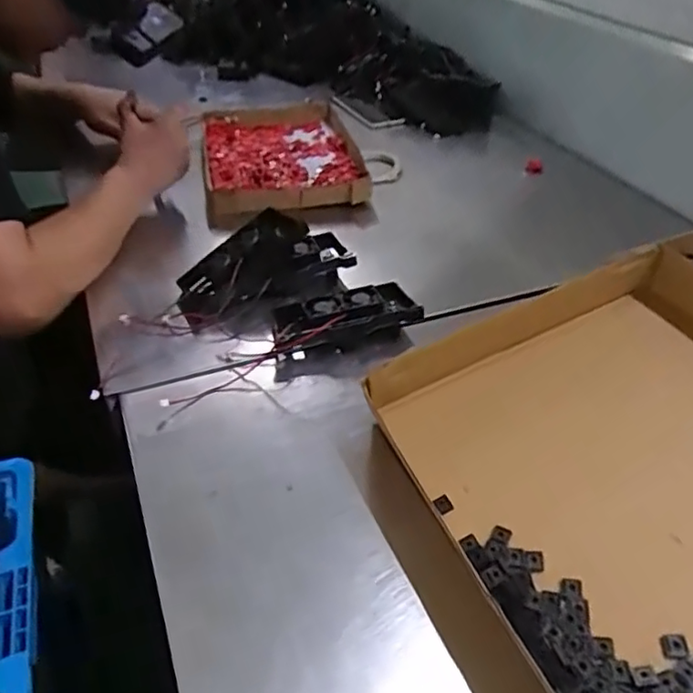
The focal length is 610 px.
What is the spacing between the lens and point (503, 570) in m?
0.426

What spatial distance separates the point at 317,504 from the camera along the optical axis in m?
0.484

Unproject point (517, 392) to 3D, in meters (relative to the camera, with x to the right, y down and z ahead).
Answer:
(0.148, 0.040, 0.530)

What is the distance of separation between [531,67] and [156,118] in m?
0.841

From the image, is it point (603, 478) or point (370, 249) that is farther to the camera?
point (370, 249)

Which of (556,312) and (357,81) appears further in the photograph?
(357,81)

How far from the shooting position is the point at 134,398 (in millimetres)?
579

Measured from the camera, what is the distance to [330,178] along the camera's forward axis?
2.832ft

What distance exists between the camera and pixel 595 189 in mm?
1447

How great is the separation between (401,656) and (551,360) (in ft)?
0.866

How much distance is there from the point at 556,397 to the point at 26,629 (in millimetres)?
549

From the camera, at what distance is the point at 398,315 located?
2.060ft

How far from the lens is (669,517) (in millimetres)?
557

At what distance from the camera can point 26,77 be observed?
1.198m

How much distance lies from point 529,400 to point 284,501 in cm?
22.8

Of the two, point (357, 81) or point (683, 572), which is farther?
point (357, 81)

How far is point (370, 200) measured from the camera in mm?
867

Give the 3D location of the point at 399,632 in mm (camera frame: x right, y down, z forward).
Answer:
(36, 193, 414)

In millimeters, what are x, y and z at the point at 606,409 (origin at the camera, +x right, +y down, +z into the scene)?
(231, 56, 543)

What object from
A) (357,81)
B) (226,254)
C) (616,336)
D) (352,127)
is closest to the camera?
(616,336)

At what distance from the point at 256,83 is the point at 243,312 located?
2.654 ft

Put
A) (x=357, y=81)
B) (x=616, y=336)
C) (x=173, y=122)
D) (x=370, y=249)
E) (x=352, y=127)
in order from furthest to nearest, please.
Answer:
1. (x=357, y=81)
2. (x=352, y=127)
3. (x=173, y=122)
4. (x=370, y=249)
5. (x=616, y=336)

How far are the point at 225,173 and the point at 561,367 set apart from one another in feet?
2.106
